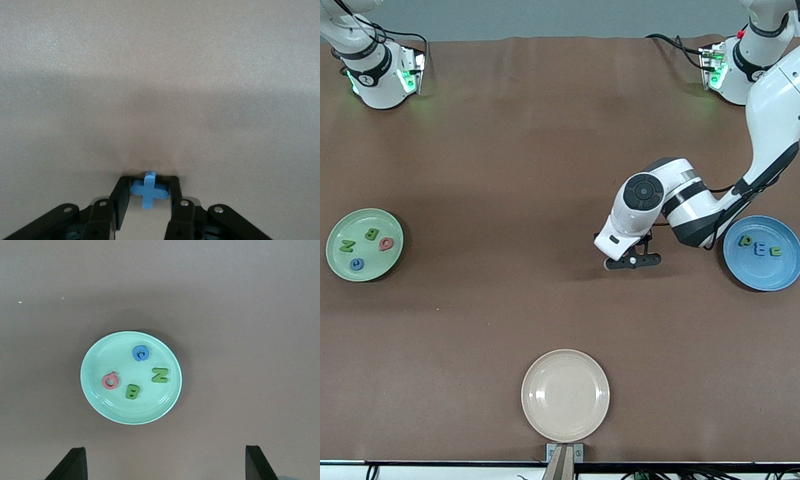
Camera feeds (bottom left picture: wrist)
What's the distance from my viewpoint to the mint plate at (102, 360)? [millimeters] ~549 millimeters
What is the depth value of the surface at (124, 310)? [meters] ~0.52 meters
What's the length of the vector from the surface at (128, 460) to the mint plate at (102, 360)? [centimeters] ~25 centimeters
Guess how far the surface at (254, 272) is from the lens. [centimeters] ~48 centimeters
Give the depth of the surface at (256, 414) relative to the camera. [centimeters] ~57 centimeters
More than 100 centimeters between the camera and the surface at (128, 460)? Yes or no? no
